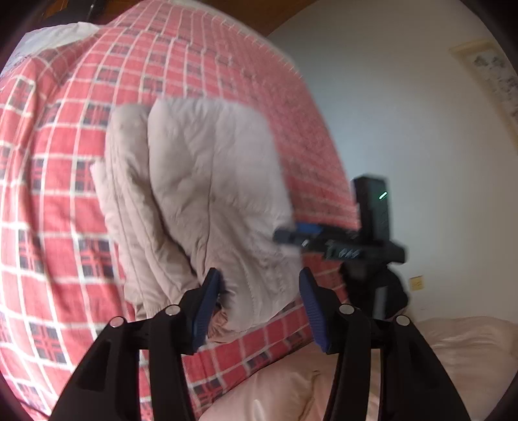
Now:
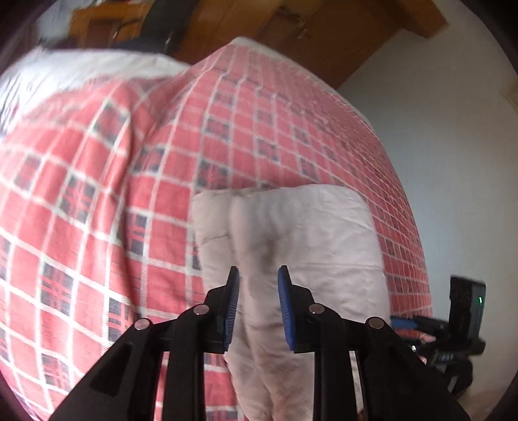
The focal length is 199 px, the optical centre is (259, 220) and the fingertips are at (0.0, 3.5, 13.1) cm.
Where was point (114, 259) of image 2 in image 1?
[20, 197]
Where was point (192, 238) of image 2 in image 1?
[76, 167]
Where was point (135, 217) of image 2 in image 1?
[36, 161]
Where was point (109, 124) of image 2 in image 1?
[19, 96]
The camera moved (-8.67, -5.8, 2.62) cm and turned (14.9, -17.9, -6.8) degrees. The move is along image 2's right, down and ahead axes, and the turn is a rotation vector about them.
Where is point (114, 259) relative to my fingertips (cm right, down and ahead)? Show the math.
Same point in image 1: (20, 197)
Lens distortion: too large to triangulate
Depth by eye ≈ 14.9 cm
Right of the camera ≈ -13.7 cm
Down from the camera ≈ 3.8 cm
Offset = (right, down, depth) - fingertips = (-13.7, 3.8, 14.9) - (0.0, 3.5, 13.1) = (-13.7, 0.3, 1.8) cm
Between the fingers? no
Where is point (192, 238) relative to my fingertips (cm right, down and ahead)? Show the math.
Same point in image 1: (76, 167)
Lens distortion: too large to triangulate
Depth by eye ≈ 21.1 cm
Right of the camera ≈ -7.4 cm
Down from the camera ≈ 2.1 cm
Offset = (right, down, depth) - fingertips = (-7.4, 2.1, 21.1) - (0.0, 3.5, 13.1) = (-7.4, -1.4, 8.0) cm
Between the fingers? no
